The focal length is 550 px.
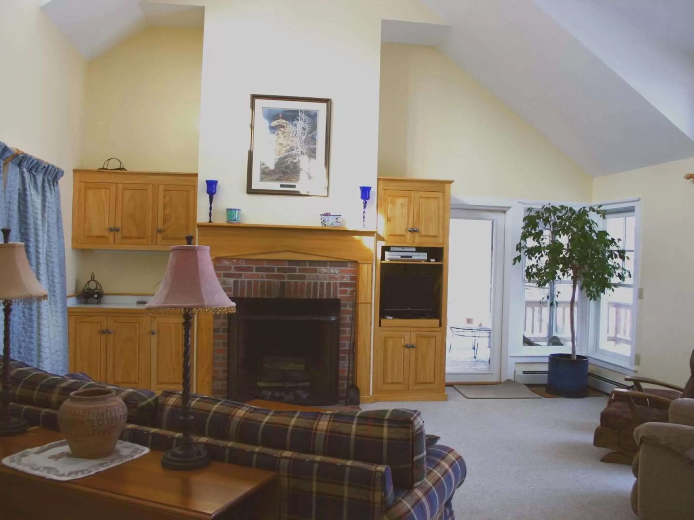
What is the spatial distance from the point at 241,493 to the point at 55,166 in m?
4.01

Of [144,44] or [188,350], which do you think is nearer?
[188,350]

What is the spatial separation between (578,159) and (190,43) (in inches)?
174

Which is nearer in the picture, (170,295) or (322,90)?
(170,295)

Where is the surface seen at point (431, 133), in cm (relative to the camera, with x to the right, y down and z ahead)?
(93, -139, 603)

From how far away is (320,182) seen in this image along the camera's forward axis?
5168 mm

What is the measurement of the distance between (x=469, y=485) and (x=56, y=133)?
4.36 m

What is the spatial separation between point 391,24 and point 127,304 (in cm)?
386

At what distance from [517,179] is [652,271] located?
5.62 feet

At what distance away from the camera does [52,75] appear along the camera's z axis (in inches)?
181

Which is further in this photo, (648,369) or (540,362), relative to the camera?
(540,362)

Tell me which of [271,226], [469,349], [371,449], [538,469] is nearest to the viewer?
[371,449]

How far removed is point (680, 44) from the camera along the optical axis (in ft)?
15.3

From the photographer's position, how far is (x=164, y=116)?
222 inches

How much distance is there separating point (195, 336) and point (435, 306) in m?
2.38

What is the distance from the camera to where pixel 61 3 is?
4.37 metres

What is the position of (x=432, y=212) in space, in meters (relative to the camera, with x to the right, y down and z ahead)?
(0.85, -0.47, 5.45)

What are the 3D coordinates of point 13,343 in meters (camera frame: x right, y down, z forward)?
(-2.24, 0.56, 3.69)

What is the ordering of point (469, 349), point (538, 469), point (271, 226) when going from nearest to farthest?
point (538, 469), point (271, 226), point (469, 349)

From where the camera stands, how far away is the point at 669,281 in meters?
5.04

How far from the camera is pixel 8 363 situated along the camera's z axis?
2.29m

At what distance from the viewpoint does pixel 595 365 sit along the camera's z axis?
6084mm

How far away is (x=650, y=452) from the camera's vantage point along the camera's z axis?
2.89 metres
